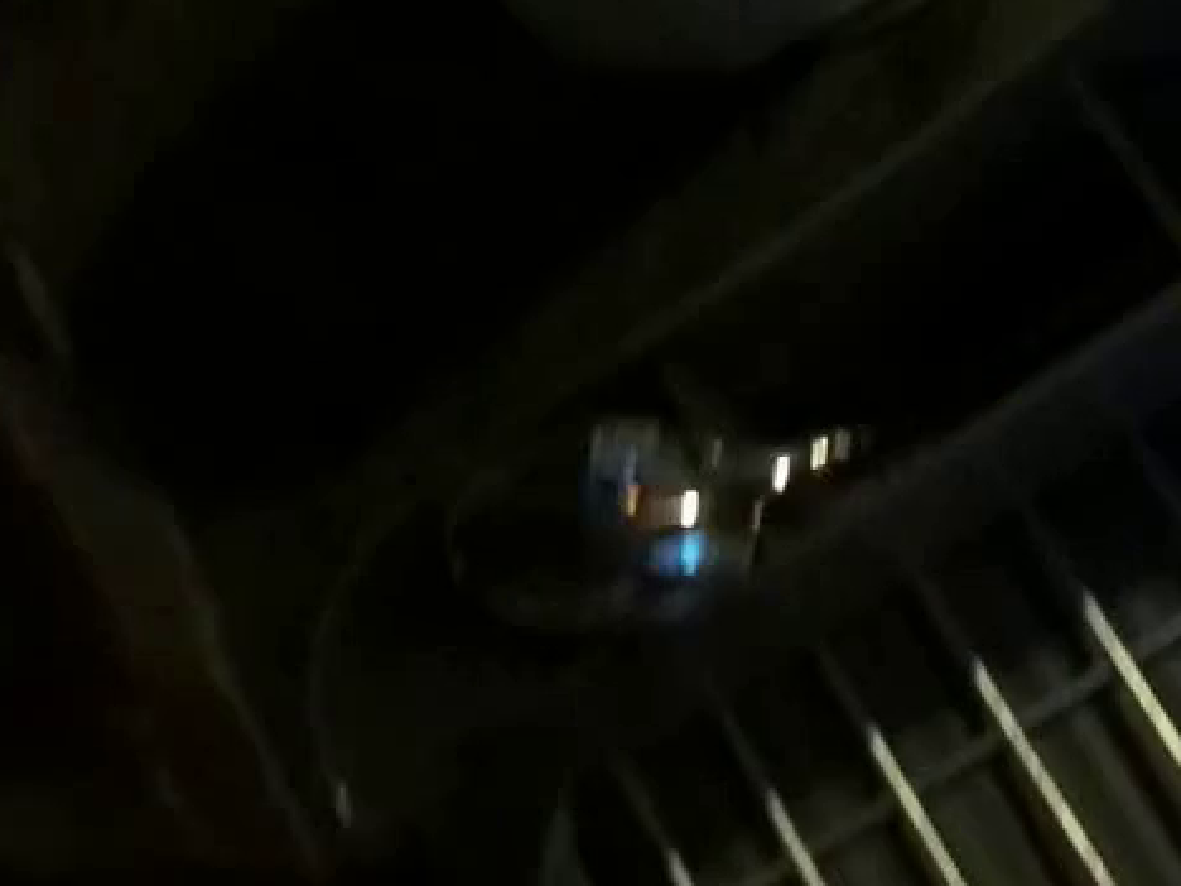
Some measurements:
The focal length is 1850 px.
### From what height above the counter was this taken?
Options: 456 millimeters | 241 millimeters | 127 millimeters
456 millimeters

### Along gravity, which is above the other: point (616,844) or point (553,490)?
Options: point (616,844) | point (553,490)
point (553,490)

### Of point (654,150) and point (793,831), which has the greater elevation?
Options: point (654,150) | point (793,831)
point (793,831)

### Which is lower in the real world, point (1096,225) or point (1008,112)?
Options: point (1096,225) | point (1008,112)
point (1096,225)

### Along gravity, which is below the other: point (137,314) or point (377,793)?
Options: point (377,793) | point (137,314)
point (137,314)

